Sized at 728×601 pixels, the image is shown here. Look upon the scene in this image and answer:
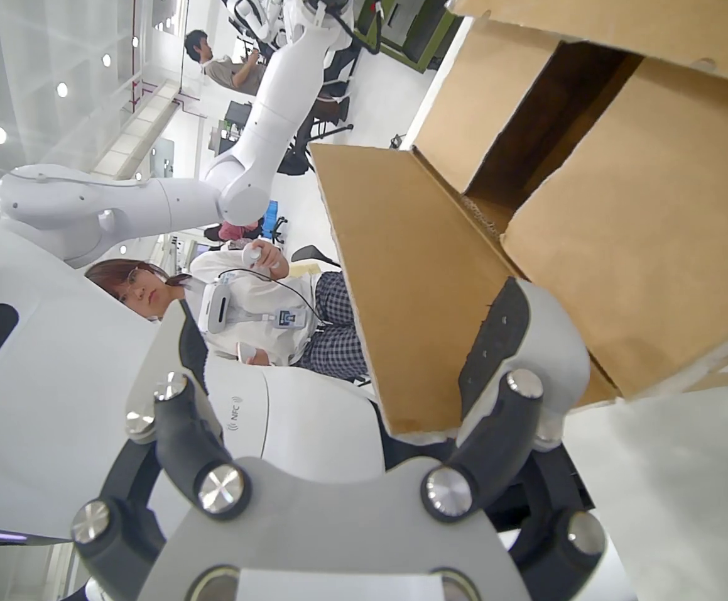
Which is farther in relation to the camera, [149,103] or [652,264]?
[149,103]

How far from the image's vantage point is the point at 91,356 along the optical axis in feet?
0.826

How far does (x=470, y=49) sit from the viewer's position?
9.82 inches

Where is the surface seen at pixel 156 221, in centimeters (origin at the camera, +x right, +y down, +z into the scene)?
(-33.5, -12.5, 44.7)

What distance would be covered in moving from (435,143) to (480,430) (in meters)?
0.284

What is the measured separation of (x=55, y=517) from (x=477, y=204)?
42.3cm

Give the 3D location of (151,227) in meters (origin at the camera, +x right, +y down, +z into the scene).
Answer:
(-0.345, -0.116, 0.449)

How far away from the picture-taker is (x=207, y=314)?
0.870m

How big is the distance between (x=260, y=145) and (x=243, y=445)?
17.62 inches

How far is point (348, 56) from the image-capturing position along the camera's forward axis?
248.0 centimetres

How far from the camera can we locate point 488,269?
0.195 metres

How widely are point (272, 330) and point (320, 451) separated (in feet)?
2.170

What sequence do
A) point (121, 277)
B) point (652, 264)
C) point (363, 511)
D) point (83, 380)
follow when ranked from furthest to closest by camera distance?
point (121, 277), point (83, 380), point (652, 264), point (363, 511)

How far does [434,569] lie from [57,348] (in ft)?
1.083

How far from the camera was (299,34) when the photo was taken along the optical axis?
1.253 feet

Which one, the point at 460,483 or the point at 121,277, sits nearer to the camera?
the point at 460,483

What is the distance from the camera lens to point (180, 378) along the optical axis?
79mm

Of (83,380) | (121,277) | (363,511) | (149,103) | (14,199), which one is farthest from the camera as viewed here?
(149,103)

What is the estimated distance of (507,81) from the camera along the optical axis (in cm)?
21.4

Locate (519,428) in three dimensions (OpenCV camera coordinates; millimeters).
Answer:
(35, 29, 70)

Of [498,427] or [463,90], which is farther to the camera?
[463,90]

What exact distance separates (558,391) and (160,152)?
6415 mm

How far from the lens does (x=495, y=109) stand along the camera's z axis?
22.4cm
